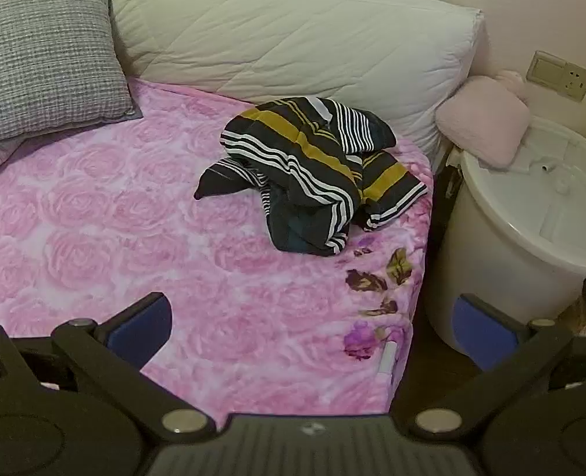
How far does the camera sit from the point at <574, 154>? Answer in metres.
Approximately 0.866 m.
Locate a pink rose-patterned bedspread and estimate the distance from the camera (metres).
<104, 242>, 0.665 m
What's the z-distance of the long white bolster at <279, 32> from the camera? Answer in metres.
Approximately 0.794 m.
